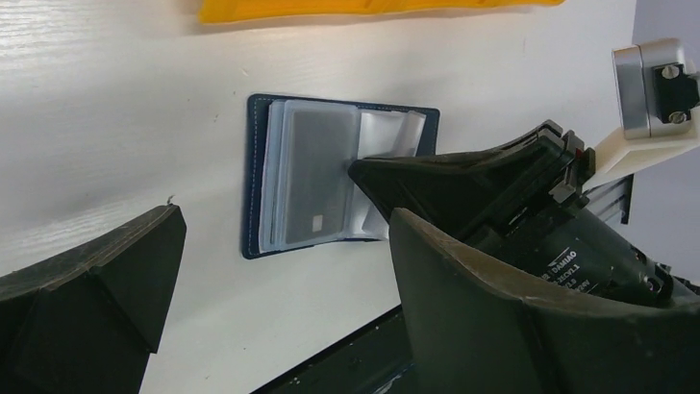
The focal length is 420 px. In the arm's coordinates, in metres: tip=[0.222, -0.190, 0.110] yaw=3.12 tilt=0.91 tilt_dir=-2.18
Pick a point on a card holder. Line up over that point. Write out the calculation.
Card holder: at (308, 209)
Spot straight below the gripper: (184, 172)
Error right in the picture ≈ 0.083 m
Error up in the picture ≈ -0.033 m
Picture right, in the arm's axes = (cos(yaw), sin(yaw)) = (cos(3.12), sin(3.12)) = (-1.000, 0.022)
Picture up, in the arm's axes = (-sin(yaw), cos(yaw)) = (-0.022, -1.000)
Move = error right · picture right + error up · picture up = 0.083 · (-1.000, 0.022) + (-0.033) · (-0.022, -1.000) = (-0.082, 0.035) m
New position = tip + move = (0.222, -0.190) + (-0.082, 0.035) = (0.140, -0.155) m
Distance to move = √((-0.082)² + 0.035²) = 0.089 m
Already lined up (within 0.02 m)? 0.089 ≥ 0.02, so no
